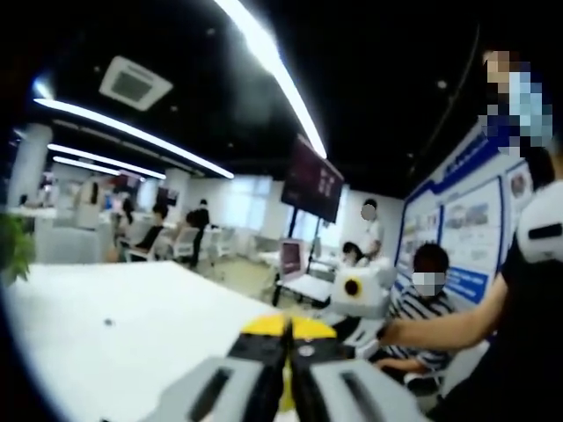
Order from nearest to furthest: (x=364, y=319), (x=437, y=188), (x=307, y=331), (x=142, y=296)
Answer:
(x=307, y=331)
(x=364, y=319)
(x=142, y=296)
(x=437, y=188)

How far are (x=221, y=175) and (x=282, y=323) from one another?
19.579 feet

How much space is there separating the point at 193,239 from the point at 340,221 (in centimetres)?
326.1

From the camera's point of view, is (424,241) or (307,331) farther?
(424,241)

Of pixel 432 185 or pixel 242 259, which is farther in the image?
pixel 242 259

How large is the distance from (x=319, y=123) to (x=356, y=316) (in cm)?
298.6

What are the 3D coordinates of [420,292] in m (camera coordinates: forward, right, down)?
(0.706, 0.645, 0.309)

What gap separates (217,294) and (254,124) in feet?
10.059

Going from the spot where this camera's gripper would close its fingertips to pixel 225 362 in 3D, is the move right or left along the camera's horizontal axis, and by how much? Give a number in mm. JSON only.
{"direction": "left", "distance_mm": 22}

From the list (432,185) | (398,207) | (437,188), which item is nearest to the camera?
(437,188)

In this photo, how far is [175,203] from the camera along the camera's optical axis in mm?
3199

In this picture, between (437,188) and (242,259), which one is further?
(242,259)

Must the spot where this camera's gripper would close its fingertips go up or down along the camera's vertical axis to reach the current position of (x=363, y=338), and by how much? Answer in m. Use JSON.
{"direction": "down", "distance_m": 0.073}

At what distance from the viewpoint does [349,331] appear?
0.202m

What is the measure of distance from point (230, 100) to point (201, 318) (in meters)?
2.921

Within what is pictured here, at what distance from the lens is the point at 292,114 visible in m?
2.533

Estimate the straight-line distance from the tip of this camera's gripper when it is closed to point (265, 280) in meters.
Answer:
3.598

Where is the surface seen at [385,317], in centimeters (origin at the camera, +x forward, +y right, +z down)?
(19.2, 12.2, 11.1)

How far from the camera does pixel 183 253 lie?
2.743 meters

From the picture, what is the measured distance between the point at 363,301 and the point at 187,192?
6562mm

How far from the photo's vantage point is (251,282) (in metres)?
3.218

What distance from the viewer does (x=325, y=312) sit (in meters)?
0.241

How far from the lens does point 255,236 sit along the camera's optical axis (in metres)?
4.787

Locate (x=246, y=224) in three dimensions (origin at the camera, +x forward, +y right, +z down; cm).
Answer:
(491.7, -115.8, -14.1)

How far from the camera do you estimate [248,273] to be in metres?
3.703

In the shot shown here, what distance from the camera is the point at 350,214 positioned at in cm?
427.8

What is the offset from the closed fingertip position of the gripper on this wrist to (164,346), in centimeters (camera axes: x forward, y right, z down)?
(22.7, -35.2, 28.1)
